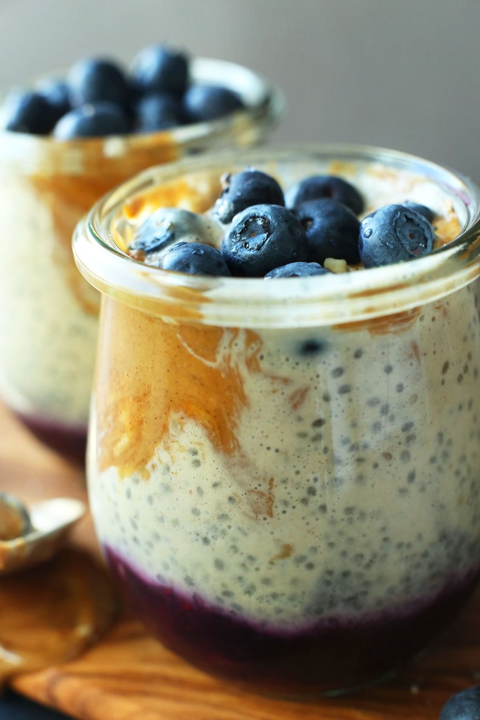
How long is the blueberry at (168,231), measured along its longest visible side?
Roughly 15 mm
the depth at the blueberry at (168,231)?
Roughly 244 mm
